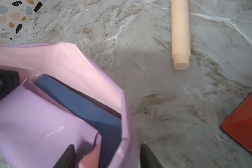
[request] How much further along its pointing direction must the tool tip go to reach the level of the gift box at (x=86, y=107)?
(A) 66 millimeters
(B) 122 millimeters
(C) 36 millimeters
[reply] C
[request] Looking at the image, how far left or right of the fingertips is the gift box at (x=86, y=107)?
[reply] 19 millimeters to the left
